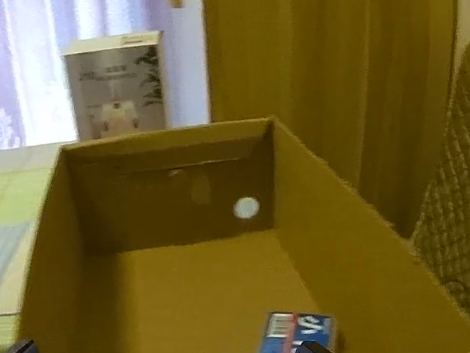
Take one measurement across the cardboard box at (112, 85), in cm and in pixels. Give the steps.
True span ≈ 13.3 cm
Edge pixels: (70, 92), (163, 79)
Span in pixels = √((163 - 70)² + (92 - 79)²) = 94 px
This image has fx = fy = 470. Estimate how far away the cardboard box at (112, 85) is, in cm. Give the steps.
Distance from the camera = focal length × true span / span in pixels = 470 × 13.3 / 94 = 66.5 cm
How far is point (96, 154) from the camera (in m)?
0.447
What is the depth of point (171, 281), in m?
0.457
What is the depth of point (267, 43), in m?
0.751
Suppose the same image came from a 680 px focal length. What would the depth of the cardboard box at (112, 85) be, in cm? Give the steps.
Distance from the camera = focal length × true span / span in pixels = 680 × 13.3 / 94 = 96.2 cm
